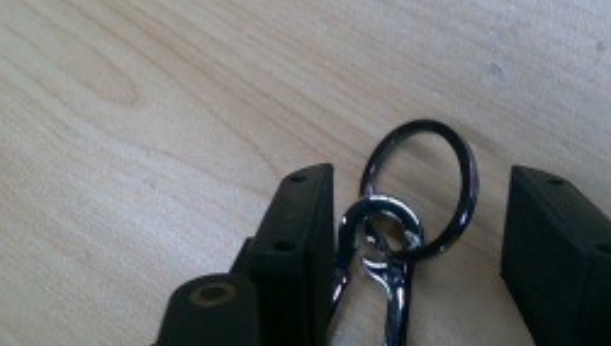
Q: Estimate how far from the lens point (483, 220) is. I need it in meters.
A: That's 0.112 m.
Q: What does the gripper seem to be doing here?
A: Reaching to grasp a metal clasp
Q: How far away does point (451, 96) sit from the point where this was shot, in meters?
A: Looks like 0.116 m.
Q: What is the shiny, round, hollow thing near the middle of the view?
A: It looks like a dark metal ring, like one from a keychain.
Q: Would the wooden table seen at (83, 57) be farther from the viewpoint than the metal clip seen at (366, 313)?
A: Yes.
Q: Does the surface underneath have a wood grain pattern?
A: Yes, it has a light wood grain pattern.
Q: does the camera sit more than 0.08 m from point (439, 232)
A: Yes.
